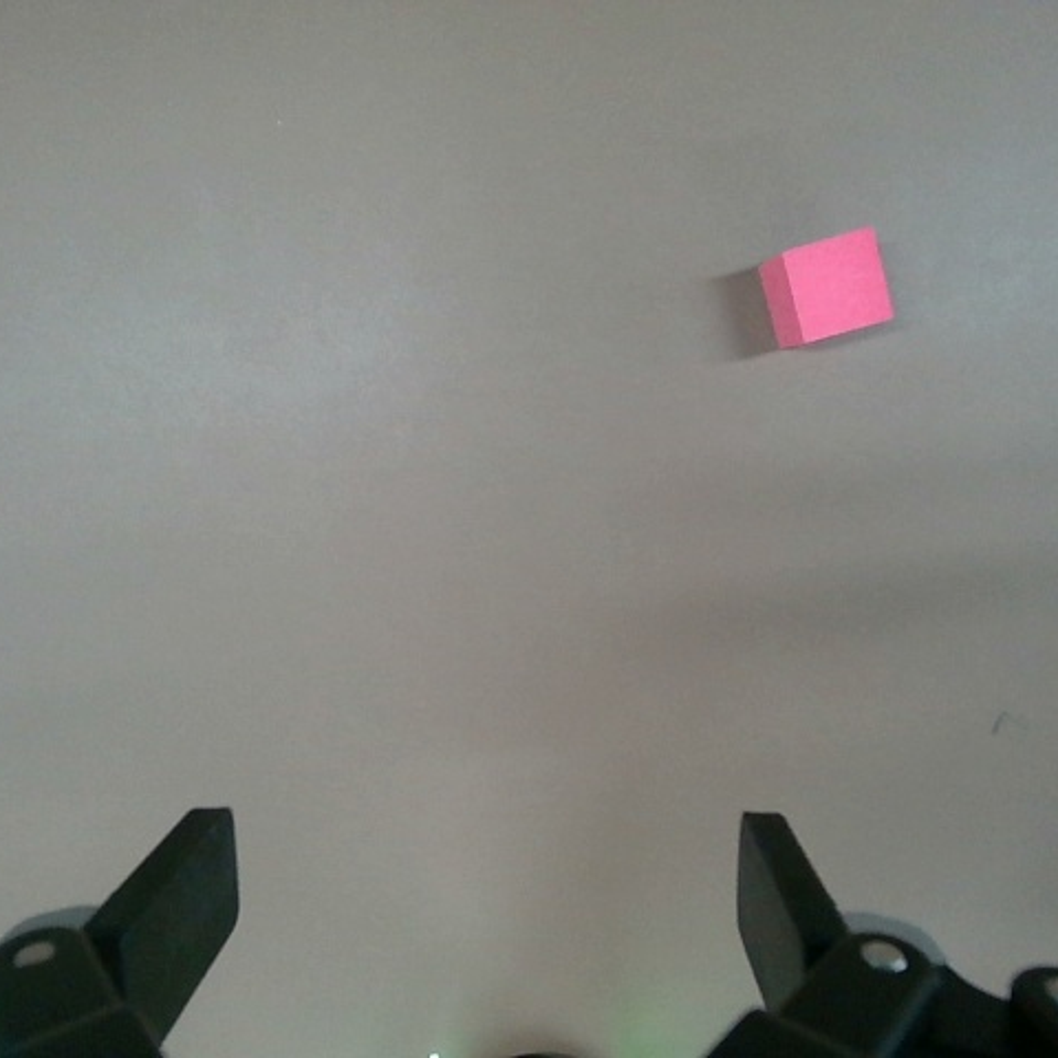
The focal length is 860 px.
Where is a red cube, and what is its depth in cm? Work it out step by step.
Position in the image: (825, 287)
Endpoints: (767, 305), (882, 272)
Apparent span = √((882 - 767)² + (305 - 272)²) = 120 px
True span ≈ 7.3 cm
Depth = focal length · true span / apparent span = 860 · 7.3 / 120 = 52.3 cm
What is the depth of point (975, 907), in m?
0.669
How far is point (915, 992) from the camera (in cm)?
9.8
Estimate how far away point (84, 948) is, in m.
0.107
